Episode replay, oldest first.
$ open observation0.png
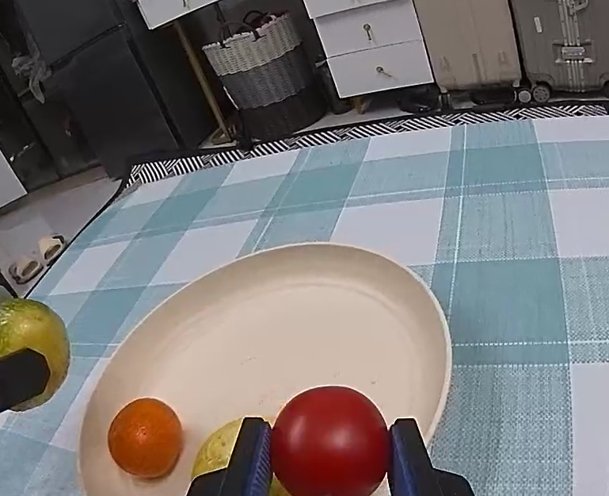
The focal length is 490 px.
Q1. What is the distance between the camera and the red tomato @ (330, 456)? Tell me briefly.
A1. Roughly 10.0 centimeters.

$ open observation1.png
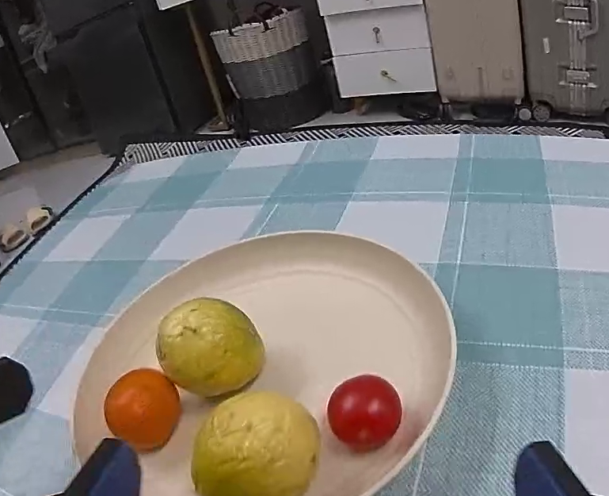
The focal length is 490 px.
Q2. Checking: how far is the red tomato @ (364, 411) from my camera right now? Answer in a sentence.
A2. The red tomato @ (364, 411) sits about 17.9 centimeters away.

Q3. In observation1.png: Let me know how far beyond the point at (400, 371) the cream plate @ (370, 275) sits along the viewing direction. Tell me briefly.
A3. 5.2 centimeters behind.

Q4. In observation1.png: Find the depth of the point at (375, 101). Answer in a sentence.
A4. The depth is 175.4 centimeters.

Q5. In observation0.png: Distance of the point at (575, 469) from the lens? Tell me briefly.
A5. 15.3 centimeters.

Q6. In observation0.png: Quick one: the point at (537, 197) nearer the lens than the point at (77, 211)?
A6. yes

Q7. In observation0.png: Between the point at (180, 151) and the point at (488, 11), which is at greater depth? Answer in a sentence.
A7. It would be the point at (180, 151).

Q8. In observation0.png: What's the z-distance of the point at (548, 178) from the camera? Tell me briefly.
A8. Roughly 31.1 centimeters from the viewpoint.

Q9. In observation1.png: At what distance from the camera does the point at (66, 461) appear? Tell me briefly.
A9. Approximately 22.9 centimeters.

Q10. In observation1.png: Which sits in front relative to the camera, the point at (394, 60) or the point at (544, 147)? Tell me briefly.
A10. the point at (544, 147)

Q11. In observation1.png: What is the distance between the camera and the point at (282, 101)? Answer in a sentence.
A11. The camera is 177.9 centimeters from the point at (282, 101).

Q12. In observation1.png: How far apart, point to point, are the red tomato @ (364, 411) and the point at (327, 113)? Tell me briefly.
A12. About 178.9 centimeters.

